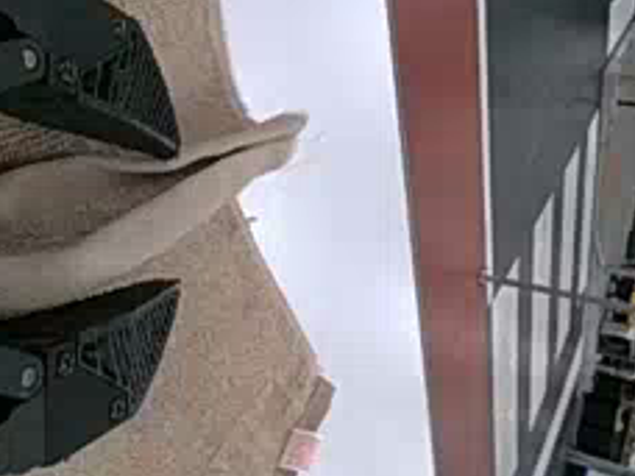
What's nearer the camera in this picture, the surface at [505, 146] or the surface at [302, 1]?
=> the surface at [302, 1]
I'm checking: the surface at [416, 407] further than 40 cm from the camera? (yes/no)
=> yes
Which is at less depth: the surface at [589, 260] or the surface at [196, 137]?
=> the surface at [196, 137]
Is the gap between the camera and the surface at [605, 388] smaller than 2000 cm? (yes/no)
=> yes
I want to know how far the surface at [254, 43] is from the camera. In cm, please. A rough figure will do.
=> 33 cm
How far from the surface at [302, 1] is the surface at [416, 407], in cm? A rough figure will do.
=> 43 cm
